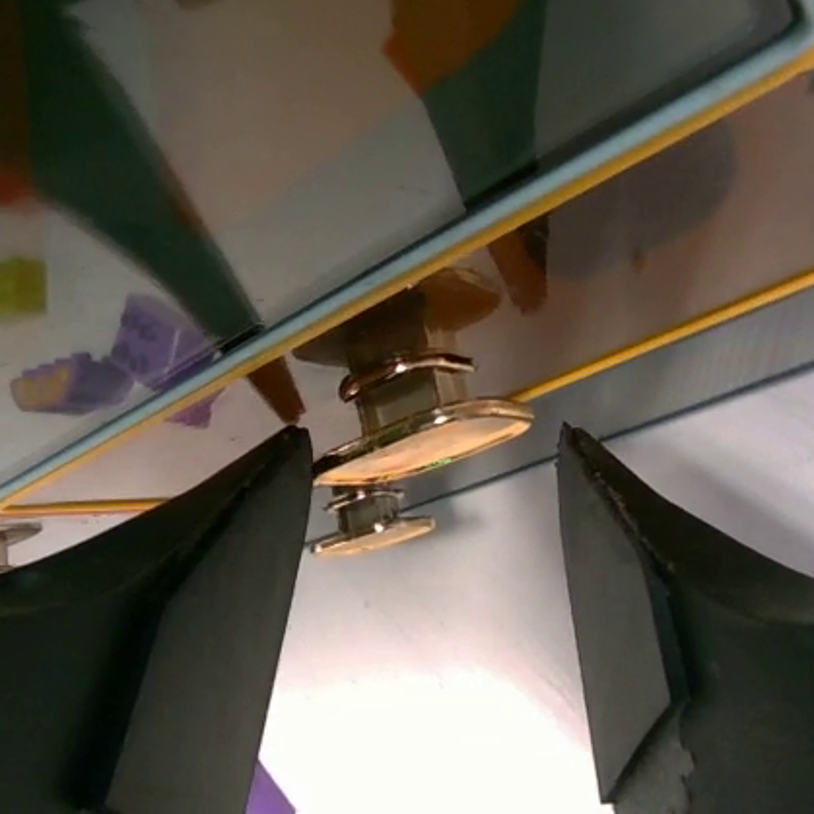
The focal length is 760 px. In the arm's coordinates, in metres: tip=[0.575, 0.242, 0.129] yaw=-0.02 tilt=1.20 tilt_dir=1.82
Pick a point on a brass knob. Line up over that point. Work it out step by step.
Brass knob: pixel (422, 430)
Spot straight below the gripper: (434, 443)
Error right in the image ≈ 0.014 m
Error up in the image ≈ -0.001 m
Image right, in the arm's axes = (cos(yaw), sin(yaw)) = (cos(-0.02), sin(-0.02)) = (1.000, -0.020)
Image up, in the arm's axes = (-sin(yaw), cos(yaw)) = (0.020, 1.000)
Move = error right × image right + error up × image up = 0.014 × (1.000, -0.020) + (-0.001) × (0.020, 1.000) = (0.014, -0.001) m
Target = tip + move = (0.575, 0.242) + (0.014, -0.001) = (0.589, 0.241) m
Length of the move = √(0.014² + (-0.001)²) = 0.014 m
Lined up to begin with (within 0.02 m)? 0.014 < 0.02, so yes
